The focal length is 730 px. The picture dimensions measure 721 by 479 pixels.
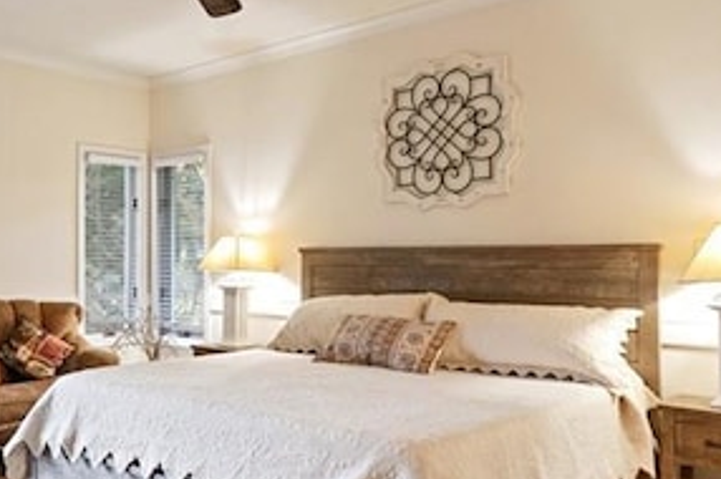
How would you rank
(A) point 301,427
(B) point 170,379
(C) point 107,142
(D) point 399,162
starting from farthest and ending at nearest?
1. (C) point 107,142
2. (D) point 399,162
3. (B) point 170,379
4. (A) point 301,427

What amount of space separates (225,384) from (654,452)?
77.7 inches

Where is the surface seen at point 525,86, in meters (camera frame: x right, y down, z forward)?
(0.83, -0.82, 4.35)

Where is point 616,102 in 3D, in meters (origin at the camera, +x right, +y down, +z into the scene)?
(1.21, -0.68, 4.13)

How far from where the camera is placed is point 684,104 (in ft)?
12.9

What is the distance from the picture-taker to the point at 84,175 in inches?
216

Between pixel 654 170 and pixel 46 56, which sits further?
pixel 46 56

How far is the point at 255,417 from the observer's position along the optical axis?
254cm

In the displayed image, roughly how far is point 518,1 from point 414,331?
1.94 metres

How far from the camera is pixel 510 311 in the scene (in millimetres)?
3888

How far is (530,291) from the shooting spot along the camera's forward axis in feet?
13.9

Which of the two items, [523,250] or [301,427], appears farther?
[523,250]

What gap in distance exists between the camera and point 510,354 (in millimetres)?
3697

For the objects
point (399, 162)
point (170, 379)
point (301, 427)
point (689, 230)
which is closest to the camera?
point (301, 427)

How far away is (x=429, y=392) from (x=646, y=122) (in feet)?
6.18

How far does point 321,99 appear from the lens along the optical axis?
5103 mm

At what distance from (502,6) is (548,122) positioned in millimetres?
715

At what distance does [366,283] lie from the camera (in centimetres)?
475

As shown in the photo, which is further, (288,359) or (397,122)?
(397,122)

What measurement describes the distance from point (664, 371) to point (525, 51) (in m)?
1.80

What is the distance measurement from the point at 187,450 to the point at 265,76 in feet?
11.1

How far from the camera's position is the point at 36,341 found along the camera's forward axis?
4.44 meters

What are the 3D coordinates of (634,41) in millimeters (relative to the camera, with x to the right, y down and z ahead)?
(1273, -964, 4077)
